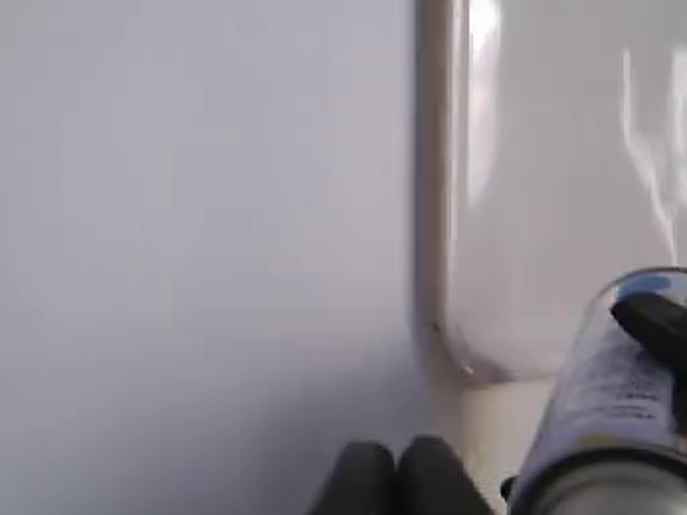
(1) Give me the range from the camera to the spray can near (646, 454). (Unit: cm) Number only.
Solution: 20.7
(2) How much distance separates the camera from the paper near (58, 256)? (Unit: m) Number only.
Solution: 0.265
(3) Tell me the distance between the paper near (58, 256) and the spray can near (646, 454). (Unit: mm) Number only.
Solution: 159
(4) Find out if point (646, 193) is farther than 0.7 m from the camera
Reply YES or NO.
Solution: NO
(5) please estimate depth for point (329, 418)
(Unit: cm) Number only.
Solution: 32.2
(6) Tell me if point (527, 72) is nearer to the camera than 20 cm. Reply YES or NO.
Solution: NO
